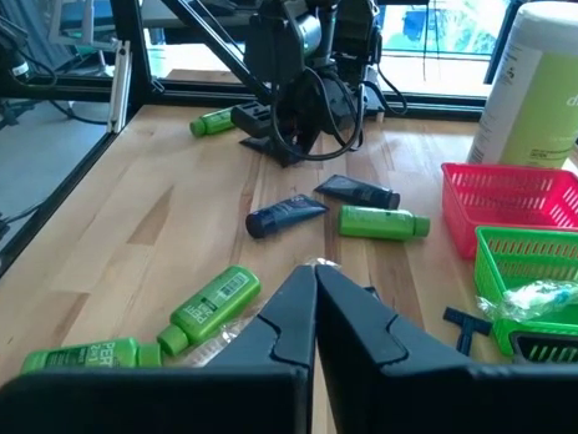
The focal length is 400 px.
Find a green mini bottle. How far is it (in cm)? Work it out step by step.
Pixel: (113, 353)
Edges: (27, 357), (160, 351)
Size in the image = √((160 − 27)² + (357 − 351)²) = 133 px
Physical size ≈ 9.7 cm
Depth = focal length × physical size / size in the image = 400 × 9.7 / 133 = 29.2 cm
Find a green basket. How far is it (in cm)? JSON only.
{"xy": [523, 257], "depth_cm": 38.6}
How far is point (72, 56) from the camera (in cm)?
273.1
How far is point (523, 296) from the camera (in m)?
0.30
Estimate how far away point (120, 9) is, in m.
0.61
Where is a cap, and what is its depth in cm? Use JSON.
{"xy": [171, 339], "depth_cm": 31.4}
